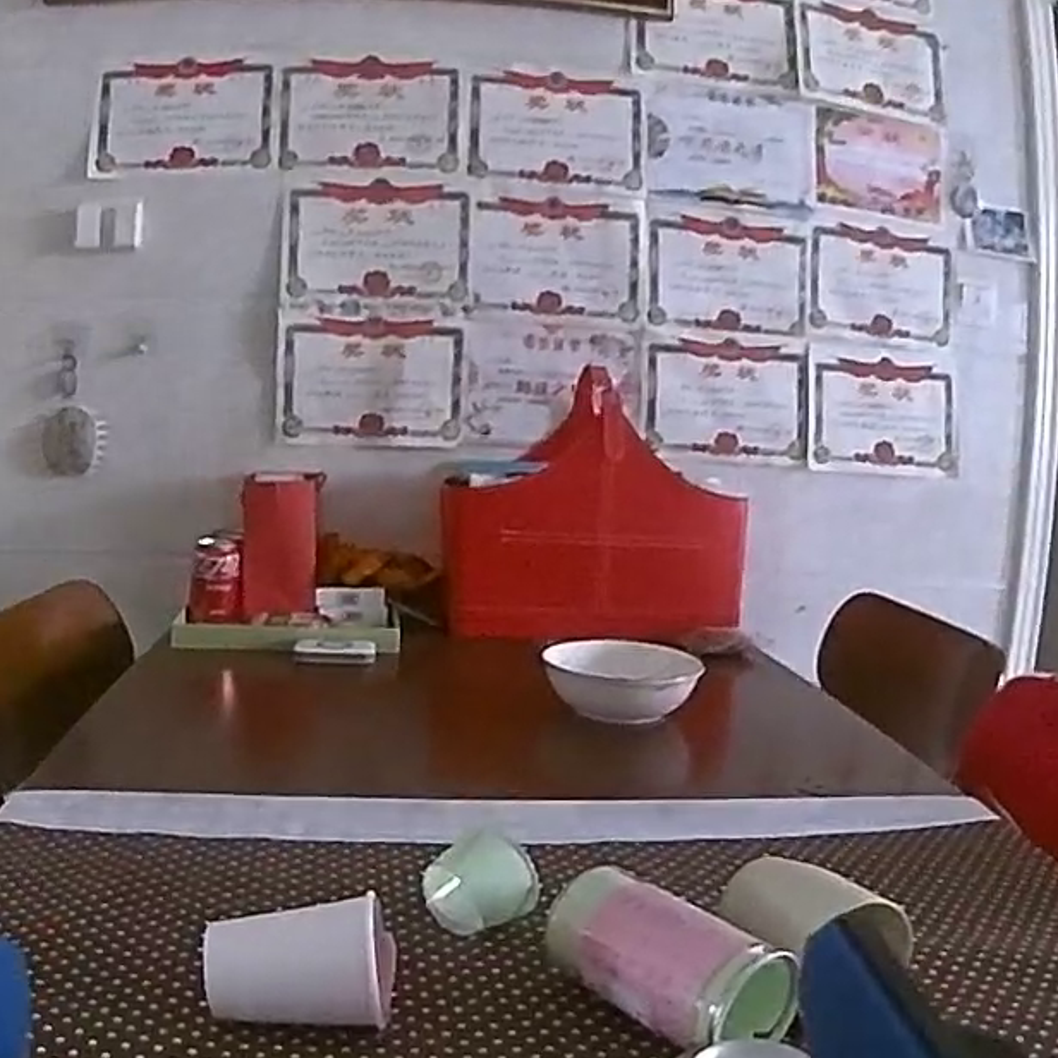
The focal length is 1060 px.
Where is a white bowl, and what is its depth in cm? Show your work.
Location: (660, 681)
Opposite edges: (550, 681), (698, 681)
Span in the image = 698 - 550 = 148 px
Actual span ≈ 15.3 cm
Distance = focal length · actual span / span in the image = 1060 · 15.3 / 148 = 109.6 cm
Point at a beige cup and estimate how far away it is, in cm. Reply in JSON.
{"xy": [775, 897], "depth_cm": 55.3}
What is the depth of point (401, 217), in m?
1.495
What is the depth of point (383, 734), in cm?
101.4
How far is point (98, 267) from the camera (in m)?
1.494
